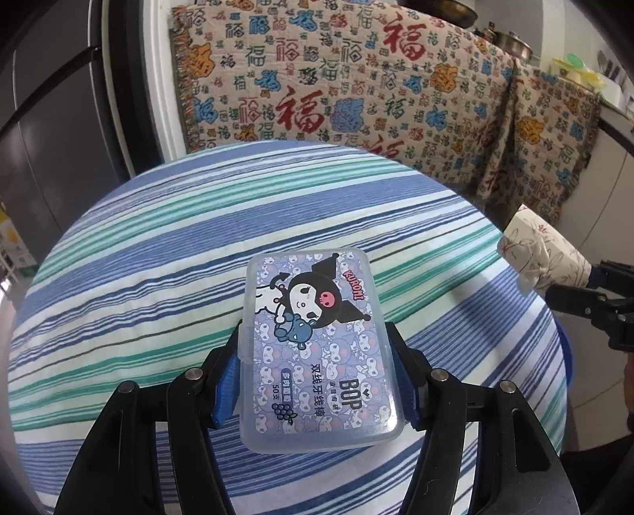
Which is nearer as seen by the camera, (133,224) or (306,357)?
(306,357)

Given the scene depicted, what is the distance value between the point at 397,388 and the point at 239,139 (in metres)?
0.638

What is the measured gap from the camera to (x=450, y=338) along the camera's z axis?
0.548ft

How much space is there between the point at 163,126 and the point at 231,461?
64.5cm

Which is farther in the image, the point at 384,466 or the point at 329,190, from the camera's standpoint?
the point at 329,190

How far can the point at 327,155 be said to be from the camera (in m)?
0.384

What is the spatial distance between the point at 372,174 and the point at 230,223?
0.218 meters

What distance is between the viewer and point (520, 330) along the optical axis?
0.167 m

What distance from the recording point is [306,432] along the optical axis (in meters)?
0.075

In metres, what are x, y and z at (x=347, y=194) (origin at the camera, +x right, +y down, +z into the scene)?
(0.038, -0.079, 0.299)

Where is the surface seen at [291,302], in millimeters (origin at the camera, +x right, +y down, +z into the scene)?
(-12, 20, 110)

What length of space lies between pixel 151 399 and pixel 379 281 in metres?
0.185

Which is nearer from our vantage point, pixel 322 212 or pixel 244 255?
pixel 244 255

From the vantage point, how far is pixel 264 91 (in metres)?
0.480

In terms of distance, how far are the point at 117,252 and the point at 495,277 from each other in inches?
16.20

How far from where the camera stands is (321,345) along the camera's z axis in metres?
0.097

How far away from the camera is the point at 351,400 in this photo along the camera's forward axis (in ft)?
0.268

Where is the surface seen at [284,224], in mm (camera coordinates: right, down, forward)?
(-34, -33, 249)

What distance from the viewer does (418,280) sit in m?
0.207

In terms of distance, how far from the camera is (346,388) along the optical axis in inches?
3.34

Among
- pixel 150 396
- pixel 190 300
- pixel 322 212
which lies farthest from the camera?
pixel 322 212

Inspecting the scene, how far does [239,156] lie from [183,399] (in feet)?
1.286

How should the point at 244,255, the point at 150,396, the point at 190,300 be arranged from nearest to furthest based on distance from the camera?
the point at 150,396, the point at 190,300, the point at 244,255
